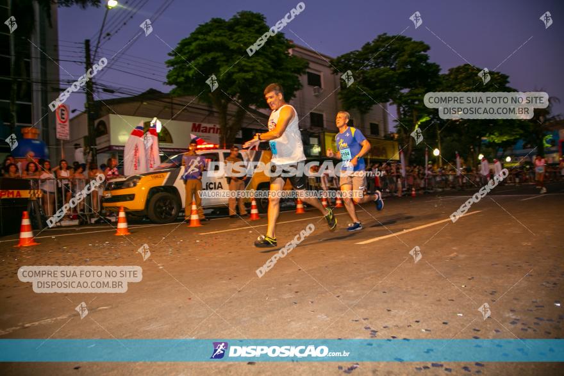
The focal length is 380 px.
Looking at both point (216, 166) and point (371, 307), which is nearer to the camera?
point (371, 307)

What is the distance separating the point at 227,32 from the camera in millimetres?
19812

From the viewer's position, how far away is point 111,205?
959cm

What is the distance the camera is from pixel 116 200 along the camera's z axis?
9.46m

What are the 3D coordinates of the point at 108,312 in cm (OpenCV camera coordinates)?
(-129, 93, 280)

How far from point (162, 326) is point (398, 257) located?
2749 millimetres

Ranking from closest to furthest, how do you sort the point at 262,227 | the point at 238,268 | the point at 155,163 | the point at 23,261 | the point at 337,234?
1. the point at 238,268
2. the point at 23,261
3. the point at 337,234
4. the point at 262,227
5. the point at 155,163

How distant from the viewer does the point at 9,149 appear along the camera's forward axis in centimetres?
2089

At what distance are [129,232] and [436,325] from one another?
23.1ft

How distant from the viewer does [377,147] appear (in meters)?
38.4

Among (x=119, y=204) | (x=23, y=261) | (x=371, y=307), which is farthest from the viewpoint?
(x=119, y=204)

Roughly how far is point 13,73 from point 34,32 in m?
4.35

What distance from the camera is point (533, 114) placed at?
38.9 meters

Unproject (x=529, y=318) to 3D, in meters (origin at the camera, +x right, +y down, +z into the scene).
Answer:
(1.56, 0.82, 2.37)

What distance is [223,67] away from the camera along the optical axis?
62.5ft

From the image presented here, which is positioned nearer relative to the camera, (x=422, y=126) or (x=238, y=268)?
(x=238, y=268)

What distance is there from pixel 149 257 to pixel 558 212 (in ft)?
26.7

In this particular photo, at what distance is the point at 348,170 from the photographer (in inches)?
260

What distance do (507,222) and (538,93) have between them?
35453 mm

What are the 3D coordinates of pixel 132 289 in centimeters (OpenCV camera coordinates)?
(-136, 93, 342)

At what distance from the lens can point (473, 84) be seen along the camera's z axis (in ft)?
118

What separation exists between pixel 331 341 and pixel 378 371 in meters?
0.37

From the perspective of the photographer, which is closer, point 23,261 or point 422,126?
point 23,261
